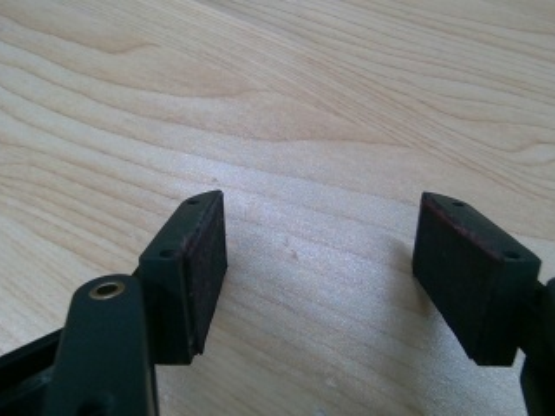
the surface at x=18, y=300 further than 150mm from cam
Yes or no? No.
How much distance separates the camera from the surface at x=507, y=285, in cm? 6.4cm.
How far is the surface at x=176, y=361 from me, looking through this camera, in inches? 2.7in.
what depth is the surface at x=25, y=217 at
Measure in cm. 11.6cm.
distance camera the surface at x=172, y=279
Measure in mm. 64mm.
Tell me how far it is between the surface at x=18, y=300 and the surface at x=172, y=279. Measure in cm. 6.7cm.
